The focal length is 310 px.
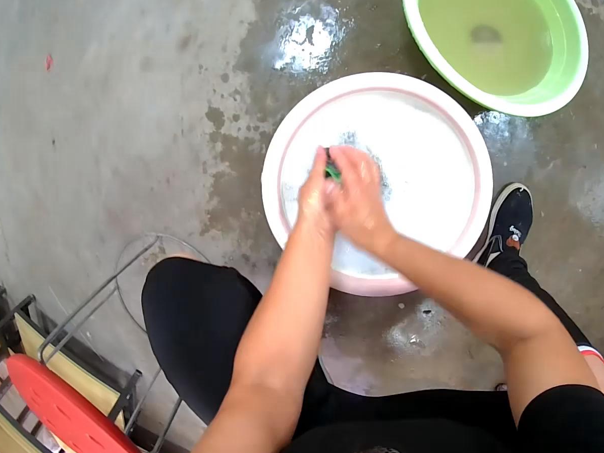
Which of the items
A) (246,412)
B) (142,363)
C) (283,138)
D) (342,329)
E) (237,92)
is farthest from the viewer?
(142,363)

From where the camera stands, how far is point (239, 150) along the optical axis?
0.586 m

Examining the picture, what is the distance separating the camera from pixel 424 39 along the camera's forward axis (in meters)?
0.367

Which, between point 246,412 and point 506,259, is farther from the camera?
point 506,259

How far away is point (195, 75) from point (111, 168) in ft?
0.997

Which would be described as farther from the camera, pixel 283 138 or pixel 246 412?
pixel 283 138

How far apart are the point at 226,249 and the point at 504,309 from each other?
55.0 cm

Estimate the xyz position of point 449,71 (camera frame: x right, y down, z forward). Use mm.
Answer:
(203, -231, 372)

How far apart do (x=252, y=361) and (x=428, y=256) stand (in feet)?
0.785

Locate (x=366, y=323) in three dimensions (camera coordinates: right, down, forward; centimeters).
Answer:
(14.8, 22.4, 68.4)

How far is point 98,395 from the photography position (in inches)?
29.15

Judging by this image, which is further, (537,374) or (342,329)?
(342,329)

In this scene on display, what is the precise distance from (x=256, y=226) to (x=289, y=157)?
0.642ft

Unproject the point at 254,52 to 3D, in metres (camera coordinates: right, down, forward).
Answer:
(-0.099, -0.332, 0.523)

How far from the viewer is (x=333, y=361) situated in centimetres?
72.6

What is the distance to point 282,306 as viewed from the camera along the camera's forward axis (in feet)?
1.166

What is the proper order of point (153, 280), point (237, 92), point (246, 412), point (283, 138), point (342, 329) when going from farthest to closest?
point (342, 329) → point (237, 92) → point (283, 138) → point (153, 280) → point (246, 412)

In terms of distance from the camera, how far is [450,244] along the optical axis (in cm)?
46.1

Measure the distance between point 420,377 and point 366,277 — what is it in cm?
46.7

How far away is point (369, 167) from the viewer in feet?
1.291

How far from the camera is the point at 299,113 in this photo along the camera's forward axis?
42.2cm

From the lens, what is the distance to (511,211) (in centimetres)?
49.8

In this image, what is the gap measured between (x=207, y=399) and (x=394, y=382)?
56.1 centimetres
